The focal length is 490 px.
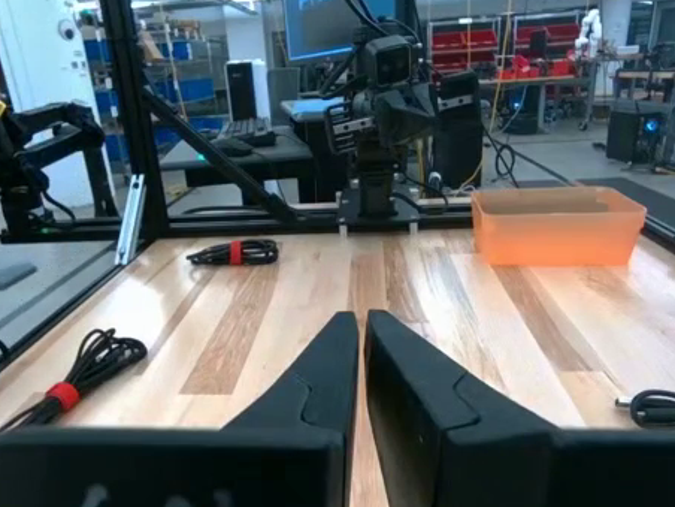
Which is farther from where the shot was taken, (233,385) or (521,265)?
(521,265)

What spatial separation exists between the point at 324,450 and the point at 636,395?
40.0 centimetres

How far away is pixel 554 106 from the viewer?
441.0 centimetres

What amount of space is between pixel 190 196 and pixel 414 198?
51.2cm

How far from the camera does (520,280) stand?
0.576 m

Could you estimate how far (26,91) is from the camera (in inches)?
108.10

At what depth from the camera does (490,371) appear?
41.4 cm

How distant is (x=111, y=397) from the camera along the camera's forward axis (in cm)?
40.2

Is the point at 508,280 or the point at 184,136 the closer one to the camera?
the point at 508,280

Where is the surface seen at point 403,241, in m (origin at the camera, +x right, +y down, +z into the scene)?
(0.096, -0.018, 0.722)

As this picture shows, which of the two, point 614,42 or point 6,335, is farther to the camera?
point 614,42

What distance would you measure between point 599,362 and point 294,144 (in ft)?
3.398

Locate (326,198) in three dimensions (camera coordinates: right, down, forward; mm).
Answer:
(-31, -141, 1237)

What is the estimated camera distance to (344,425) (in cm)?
6.1

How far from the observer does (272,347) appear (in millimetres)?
464

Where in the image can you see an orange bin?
(560,223)

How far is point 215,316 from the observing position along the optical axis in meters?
0.532

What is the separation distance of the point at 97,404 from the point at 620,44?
493.1 cm
